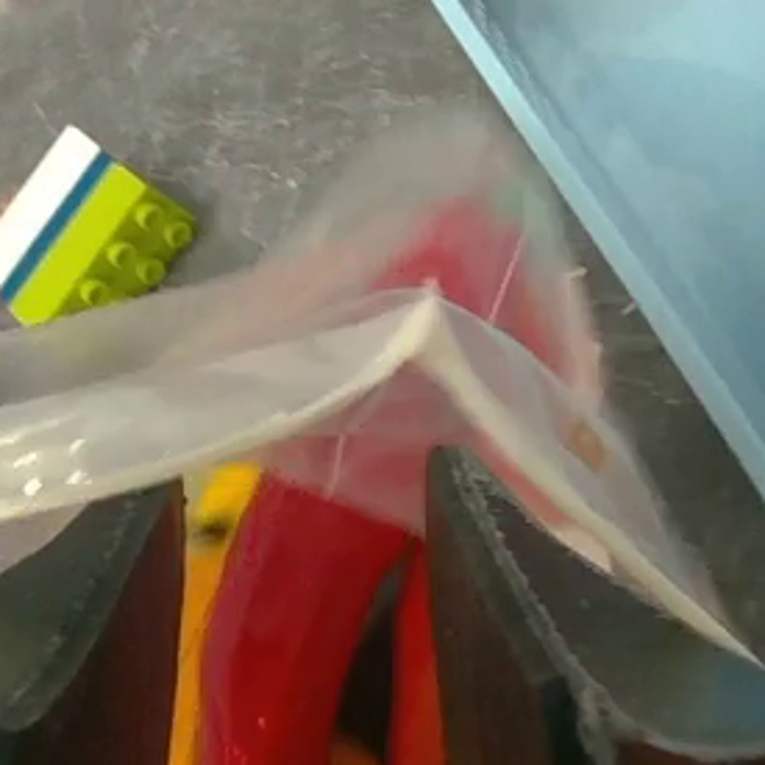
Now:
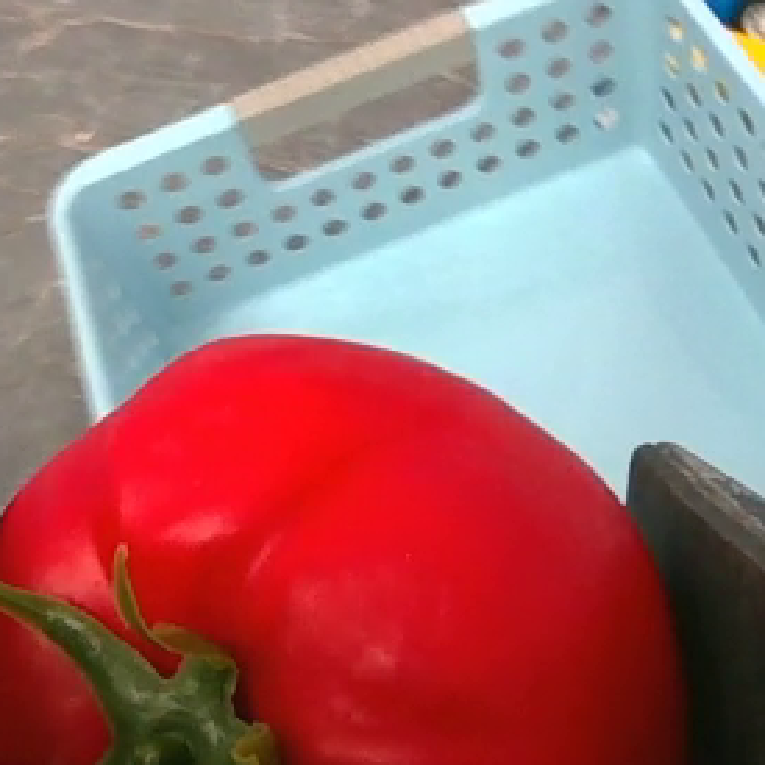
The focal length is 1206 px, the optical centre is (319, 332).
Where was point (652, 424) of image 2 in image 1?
out of view
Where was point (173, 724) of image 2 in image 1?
moved
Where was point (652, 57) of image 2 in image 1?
out of view
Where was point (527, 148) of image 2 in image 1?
out of view
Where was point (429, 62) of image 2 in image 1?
out of view
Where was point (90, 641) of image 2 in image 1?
moved
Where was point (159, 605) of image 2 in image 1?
moved
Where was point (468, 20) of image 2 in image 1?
out of view
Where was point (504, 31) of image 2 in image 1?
out of view
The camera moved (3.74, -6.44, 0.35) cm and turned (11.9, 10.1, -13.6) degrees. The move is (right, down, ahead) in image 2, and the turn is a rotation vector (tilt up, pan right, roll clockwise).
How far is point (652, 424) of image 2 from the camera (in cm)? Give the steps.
In image 1: out of view, so can't triangulate
Depth by eye ≈ 38.1 cm
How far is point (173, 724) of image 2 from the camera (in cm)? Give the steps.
In image 1: it moved, so can't triangulate
Depth by eye ≈ 9.4 cm
